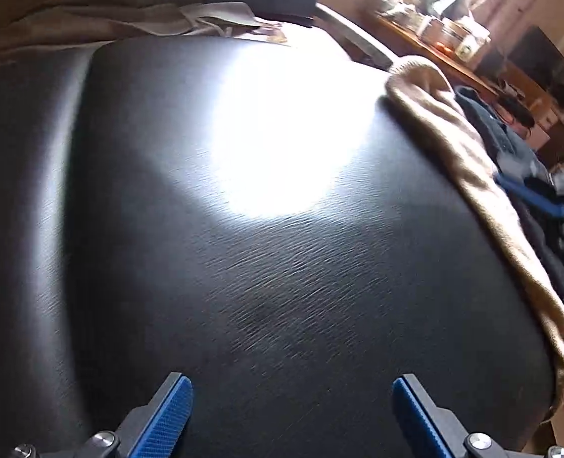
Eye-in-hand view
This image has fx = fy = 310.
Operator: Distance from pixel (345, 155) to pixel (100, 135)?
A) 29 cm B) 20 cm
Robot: B) 20 cm
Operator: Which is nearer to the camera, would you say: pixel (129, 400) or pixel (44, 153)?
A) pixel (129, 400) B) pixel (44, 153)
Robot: A) pixel (129, 400)
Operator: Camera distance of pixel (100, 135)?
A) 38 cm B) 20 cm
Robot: B) 20 cm
